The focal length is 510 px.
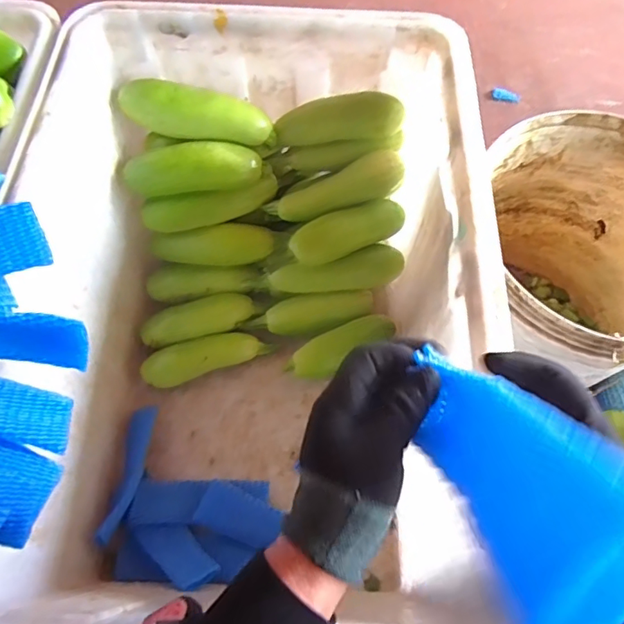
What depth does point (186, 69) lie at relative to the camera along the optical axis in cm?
69.6

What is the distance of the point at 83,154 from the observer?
64.2 cm

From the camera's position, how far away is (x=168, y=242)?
31.20 inches

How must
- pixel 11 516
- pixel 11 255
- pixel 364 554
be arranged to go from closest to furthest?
pixel 364 554, pixel 11 516, pixel 11 255

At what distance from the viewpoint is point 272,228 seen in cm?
80.4

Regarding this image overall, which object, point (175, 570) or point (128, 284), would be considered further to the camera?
point (128, 284)

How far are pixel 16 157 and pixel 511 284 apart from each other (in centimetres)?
51.9

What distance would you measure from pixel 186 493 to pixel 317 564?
19.82 inches

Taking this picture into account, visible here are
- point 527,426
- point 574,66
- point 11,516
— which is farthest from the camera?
point 574,66

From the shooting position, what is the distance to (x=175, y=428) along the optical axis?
2.515 feet

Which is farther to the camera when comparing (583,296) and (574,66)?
(574,66)

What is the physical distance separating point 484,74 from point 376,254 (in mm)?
591

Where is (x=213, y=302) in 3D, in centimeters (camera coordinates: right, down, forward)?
(-15.5, -1.6, 81.0)

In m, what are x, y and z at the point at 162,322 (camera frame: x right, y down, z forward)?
(-0.231, 0.016, 0.790)

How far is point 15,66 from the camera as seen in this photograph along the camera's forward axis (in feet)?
2.021

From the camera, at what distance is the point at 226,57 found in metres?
0.683

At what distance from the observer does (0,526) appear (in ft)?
1.219

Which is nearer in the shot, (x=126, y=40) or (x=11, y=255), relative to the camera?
(x=11, y=255)

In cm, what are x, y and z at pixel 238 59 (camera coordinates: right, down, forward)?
(-9.8, -33.8, 68.4)

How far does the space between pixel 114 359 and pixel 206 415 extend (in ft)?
0.516

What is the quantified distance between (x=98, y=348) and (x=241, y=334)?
20.8 centimetres

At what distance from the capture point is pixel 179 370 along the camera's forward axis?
75.5 centimetres

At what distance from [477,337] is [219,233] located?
1.531 ft
